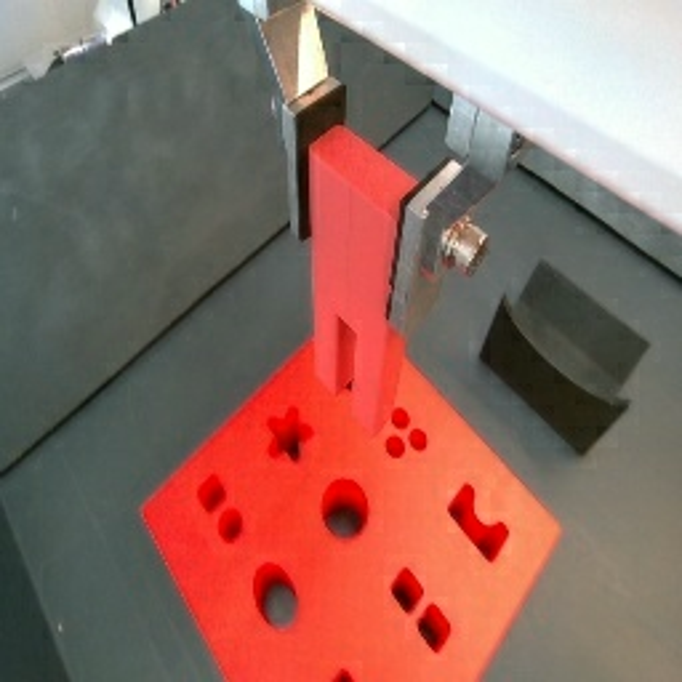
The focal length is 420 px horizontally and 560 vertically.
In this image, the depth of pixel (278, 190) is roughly 504 mm.
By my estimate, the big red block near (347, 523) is 355 mm from the camera.
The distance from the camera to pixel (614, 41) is 62 mm.
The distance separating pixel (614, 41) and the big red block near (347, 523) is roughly 330 mm.
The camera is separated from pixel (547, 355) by 372 mm.
